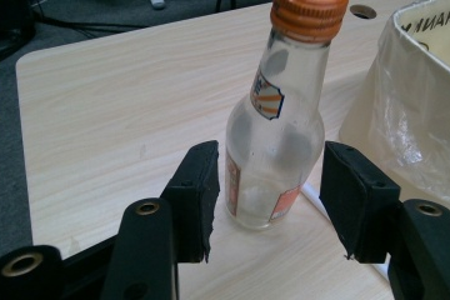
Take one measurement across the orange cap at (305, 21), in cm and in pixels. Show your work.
Actual size ≈ 2.9 cm
Opposite edges: (271, 21), (341, 21)
Size in pixels = 341 - 271 = 70 px
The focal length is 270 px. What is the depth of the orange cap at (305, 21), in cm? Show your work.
Depth = focal length * actual size / size in pixels = 270 * 2.9 / 70 = 11.2 cm
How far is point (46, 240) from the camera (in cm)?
23.7
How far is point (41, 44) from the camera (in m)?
1.307
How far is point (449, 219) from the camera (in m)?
0.065
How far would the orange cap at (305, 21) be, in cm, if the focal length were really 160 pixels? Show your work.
Depth = focal length * actual size / size in pixels = 160 * 2.9 / 70 = 6.6 cm
